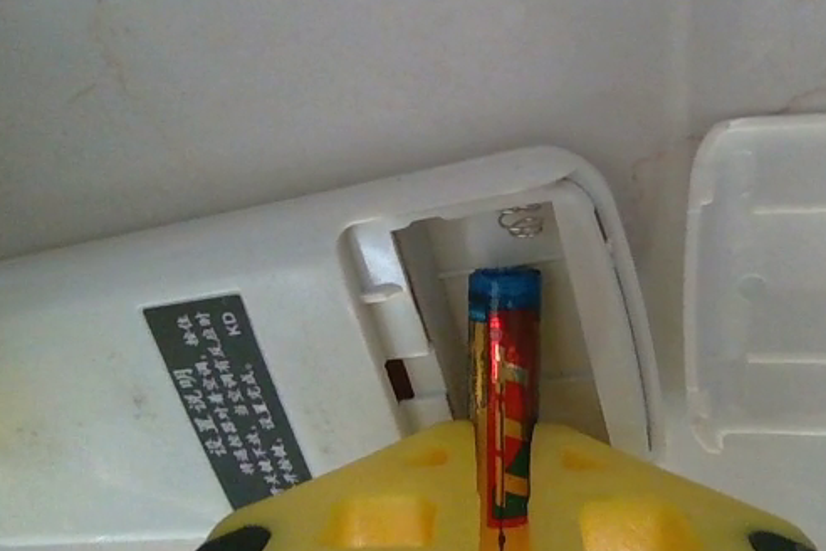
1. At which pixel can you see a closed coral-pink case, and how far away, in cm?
not in this picture
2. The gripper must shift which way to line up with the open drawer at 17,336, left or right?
no open drawer in this image
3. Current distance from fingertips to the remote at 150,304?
5.7 centimeters
